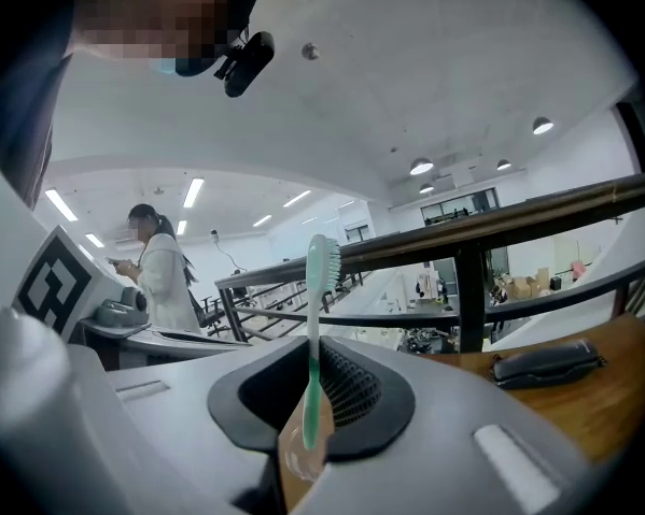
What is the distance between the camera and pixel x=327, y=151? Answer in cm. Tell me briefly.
Looks like 269 cm.
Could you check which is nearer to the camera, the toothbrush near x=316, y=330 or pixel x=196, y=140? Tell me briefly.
the toothbrush near x=316, y=330
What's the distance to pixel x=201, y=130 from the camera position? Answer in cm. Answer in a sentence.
It's about 108 cm away.
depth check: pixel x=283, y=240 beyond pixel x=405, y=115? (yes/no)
Yes
